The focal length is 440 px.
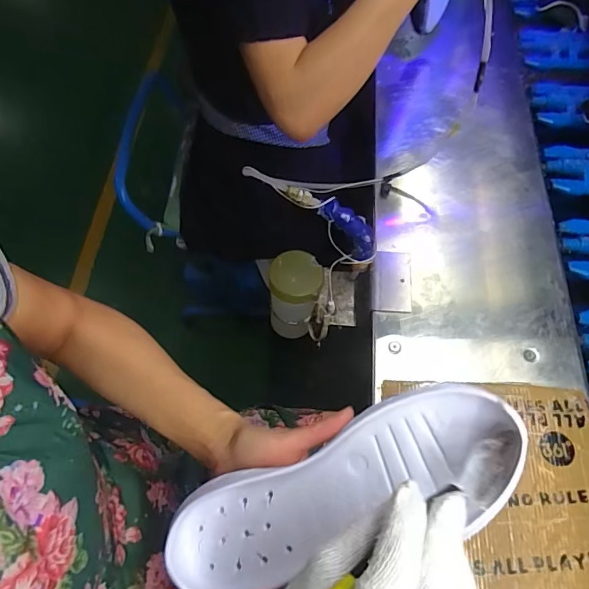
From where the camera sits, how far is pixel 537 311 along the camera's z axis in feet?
1.715

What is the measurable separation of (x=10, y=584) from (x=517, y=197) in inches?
25.47

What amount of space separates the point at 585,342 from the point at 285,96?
461mm

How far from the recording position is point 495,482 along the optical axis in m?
0.280

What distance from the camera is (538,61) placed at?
76.7 centimetres

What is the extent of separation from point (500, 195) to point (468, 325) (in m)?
0.206

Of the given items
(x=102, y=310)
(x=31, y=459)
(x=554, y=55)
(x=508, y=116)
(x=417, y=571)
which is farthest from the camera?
(x=554, y=55)

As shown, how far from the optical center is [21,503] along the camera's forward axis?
0.756 feet

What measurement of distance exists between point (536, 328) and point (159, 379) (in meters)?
0.425

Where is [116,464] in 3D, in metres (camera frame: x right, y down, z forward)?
(-0.174, 0.167, 0.429)

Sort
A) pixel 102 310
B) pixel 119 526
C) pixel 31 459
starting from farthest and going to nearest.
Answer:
pixel 102 310
pixel 119 526
pixel 31 459

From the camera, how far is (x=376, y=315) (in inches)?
20.97

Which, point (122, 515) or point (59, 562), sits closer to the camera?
point (59, 562)

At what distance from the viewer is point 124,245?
1453 mm

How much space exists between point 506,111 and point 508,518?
1.835 feet

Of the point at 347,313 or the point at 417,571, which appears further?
the point at 347,313

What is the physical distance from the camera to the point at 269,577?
1.070 ft

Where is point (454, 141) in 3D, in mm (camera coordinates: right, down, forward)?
(236, -226, 646)

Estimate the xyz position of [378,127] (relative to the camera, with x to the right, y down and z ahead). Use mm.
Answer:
(138, -276, 722)

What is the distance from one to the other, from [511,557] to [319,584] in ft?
0.924

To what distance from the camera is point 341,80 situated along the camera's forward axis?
0.454 meters

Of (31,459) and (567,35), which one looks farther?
(567,35)

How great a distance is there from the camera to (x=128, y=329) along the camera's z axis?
0.433 m
